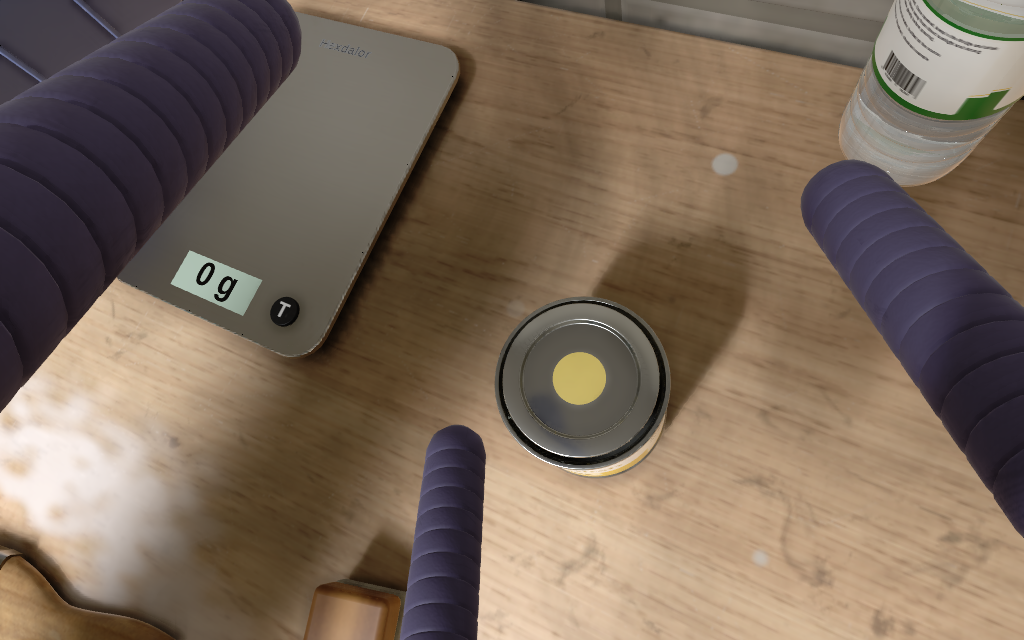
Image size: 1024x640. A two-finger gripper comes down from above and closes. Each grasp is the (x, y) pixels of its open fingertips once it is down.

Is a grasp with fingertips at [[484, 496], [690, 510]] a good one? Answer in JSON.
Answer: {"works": false, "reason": "slips"}

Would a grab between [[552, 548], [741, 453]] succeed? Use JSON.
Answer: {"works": false, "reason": "misses"}

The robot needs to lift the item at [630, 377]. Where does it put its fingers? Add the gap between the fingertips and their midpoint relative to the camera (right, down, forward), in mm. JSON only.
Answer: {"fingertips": [[500, 436], [673, 344]], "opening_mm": 90, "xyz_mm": [34, 33, 282]}

